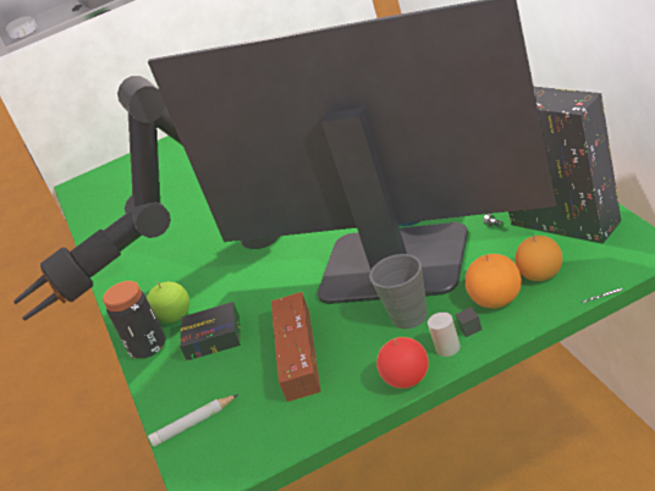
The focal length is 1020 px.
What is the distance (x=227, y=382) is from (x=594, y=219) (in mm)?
572

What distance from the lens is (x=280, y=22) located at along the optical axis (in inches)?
85.35

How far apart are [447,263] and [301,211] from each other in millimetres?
234

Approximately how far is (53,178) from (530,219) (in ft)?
3.516

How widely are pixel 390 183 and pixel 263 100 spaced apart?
0.716 feet

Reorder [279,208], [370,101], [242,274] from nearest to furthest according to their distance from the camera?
[370,101] < [279,208] < [242,274]

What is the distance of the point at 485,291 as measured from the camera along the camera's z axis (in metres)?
1.382

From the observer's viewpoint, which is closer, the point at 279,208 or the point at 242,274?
the point at 279,208

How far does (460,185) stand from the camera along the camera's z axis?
57.14 inches

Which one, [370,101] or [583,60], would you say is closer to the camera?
[370,101]

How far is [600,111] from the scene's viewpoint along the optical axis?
1.386m

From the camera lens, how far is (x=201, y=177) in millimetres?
1547

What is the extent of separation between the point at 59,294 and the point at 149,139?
10.82 inches

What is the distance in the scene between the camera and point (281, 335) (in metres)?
1.449

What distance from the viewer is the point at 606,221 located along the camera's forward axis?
1.461 m

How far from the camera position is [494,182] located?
1.436 metres

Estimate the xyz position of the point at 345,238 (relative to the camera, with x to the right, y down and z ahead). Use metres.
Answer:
(0.029, -0.011, 1.652)

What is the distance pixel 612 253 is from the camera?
4.738ft

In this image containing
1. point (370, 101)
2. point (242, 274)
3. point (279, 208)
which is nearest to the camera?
point (370, 101)

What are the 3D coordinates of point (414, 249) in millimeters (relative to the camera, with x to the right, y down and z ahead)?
(135, 7, 1572)

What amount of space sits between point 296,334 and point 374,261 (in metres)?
0.181

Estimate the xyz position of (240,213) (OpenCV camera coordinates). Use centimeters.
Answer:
(-13.5, -5.0, 157.2)

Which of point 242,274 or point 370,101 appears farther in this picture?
point 242,274
